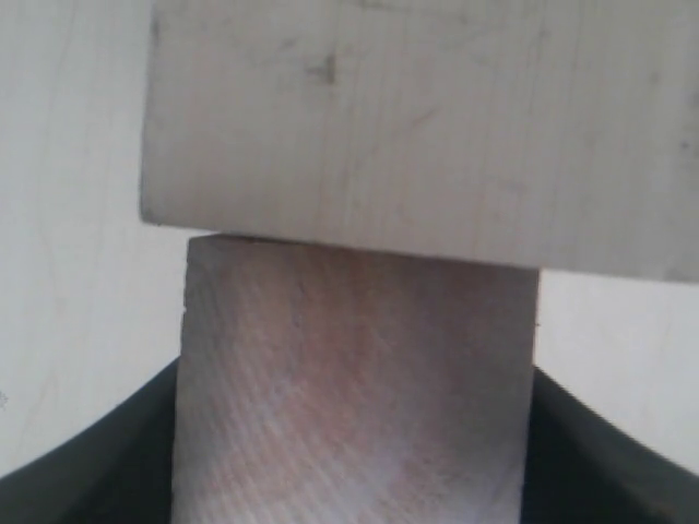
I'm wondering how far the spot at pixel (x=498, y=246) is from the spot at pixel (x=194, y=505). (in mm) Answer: 55 millimeters
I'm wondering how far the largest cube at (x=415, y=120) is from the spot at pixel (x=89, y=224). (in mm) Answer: 115 millimeters
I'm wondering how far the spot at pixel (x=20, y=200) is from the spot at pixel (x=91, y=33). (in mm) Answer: 51 millimeters
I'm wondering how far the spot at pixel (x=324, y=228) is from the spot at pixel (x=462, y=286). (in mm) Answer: 23 millimeters
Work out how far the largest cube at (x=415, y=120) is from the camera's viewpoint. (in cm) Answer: 7.4 centimeters
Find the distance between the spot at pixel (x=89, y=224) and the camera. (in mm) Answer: 153 millimeters
